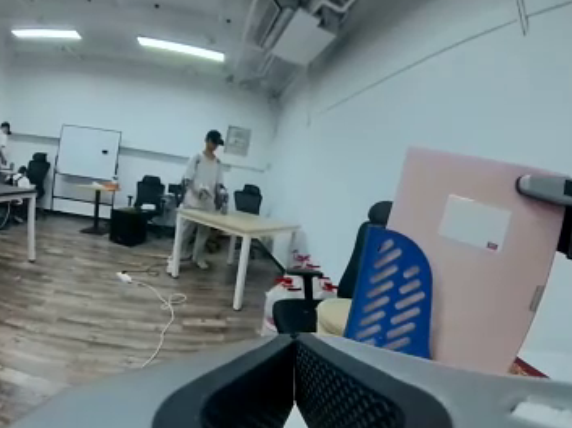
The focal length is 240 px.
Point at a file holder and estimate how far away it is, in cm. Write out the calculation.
Pixel: (391, 292)
Edge pixels: (356, 281), (431, 298)
Size in the image = √((431 − 356)² + (298 − 281)²) = 77 px
Physical size ≈ 11.5 cm
Distance from the camera = focal length × physical size / size in the image = 240 × 11.5 / 77 = 35.8 cm
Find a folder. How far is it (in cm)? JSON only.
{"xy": [478, 265], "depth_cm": 27.8}
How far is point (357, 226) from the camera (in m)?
1.945
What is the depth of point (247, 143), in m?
4.754
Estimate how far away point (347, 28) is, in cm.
249.3
